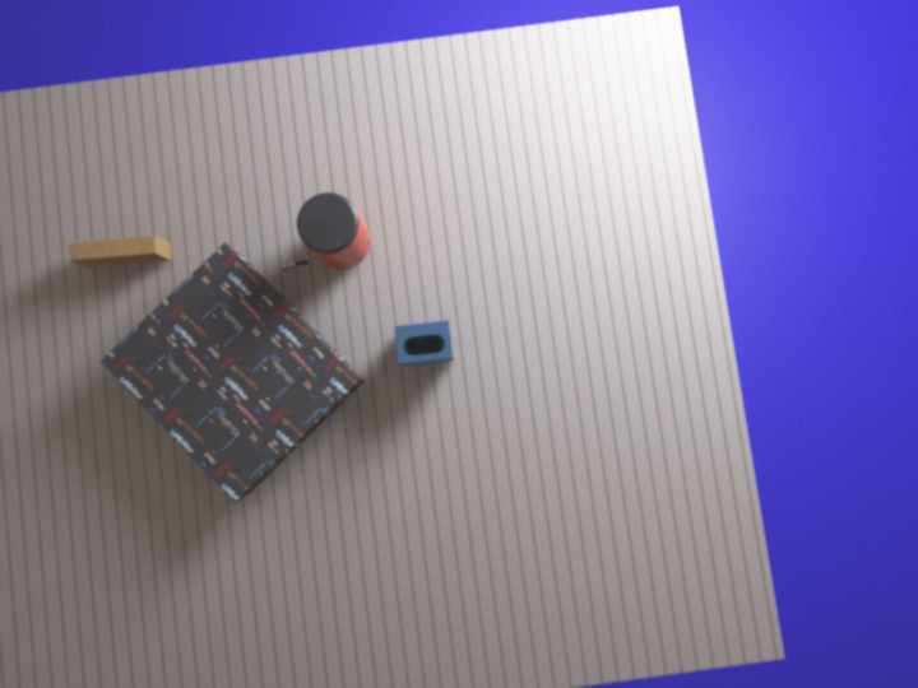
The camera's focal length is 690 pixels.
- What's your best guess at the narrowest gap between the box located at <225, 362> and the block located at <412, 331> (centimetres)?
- 5 cm.
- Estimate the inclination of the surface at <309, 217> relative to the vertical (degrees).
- 90°.
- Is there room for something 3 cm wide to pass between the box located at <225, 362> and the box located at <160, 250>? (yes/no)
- Yes.
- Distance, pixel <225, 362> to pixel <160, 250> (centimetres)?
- 17 cm.
